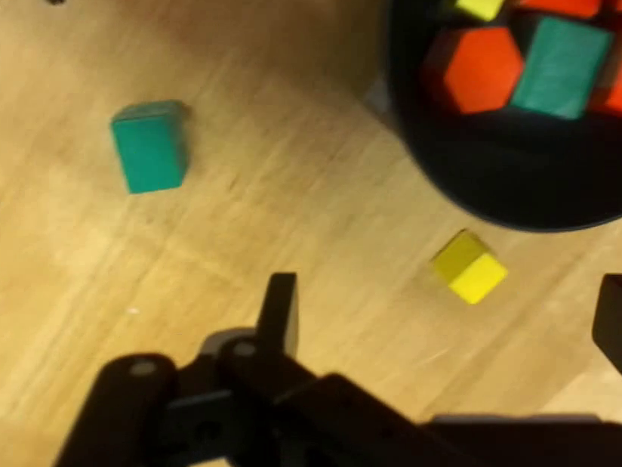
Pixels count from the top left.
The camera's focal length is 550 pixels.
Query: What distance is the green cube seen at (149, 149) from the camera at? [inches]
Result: 9.4 in
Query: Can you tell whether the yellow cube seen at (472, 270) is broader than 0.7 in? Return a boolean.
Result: True
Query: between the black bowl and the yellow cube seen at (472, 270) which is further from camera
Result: The yellow cube
